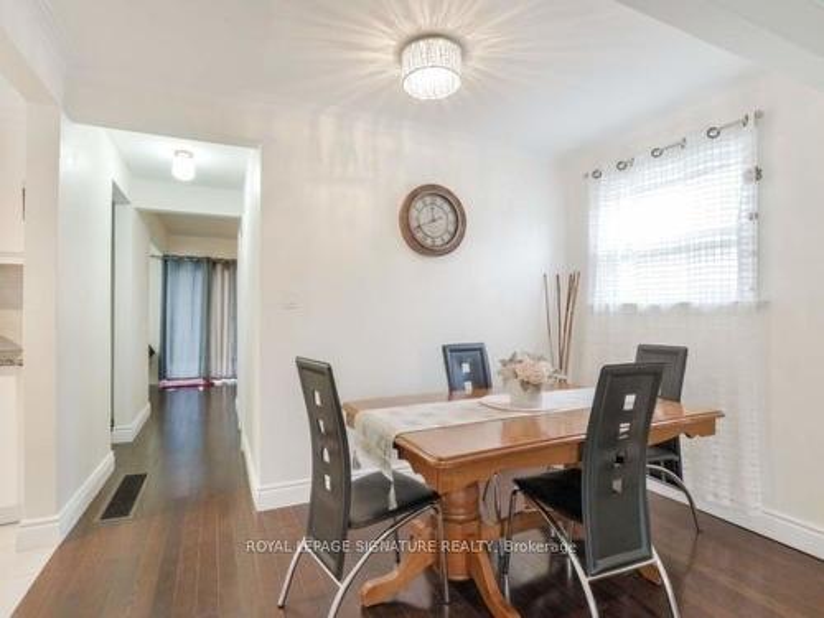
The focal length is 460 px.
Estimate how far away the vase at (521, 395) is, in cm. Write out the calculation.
Edges: (505, 389), (542, 389)
Actual size ≈ 17.6 cm
Size in pixels = 542 - 505 = 37 px
Distance from the camera = focal length · actual size / size in pixels = 460 · 17.6 / 37 = 218.8 cm
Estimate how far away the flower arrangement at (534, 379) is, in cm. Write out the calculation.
Edges: (500, 375), (561, 375)
Actual size ≈ 28.8 cm
Size in pixels = 561 - 500 = 61 px
Distance from the camera = focal length · actual size / size in pixels = 460 · 28.8 / 61 = 217.2 cm
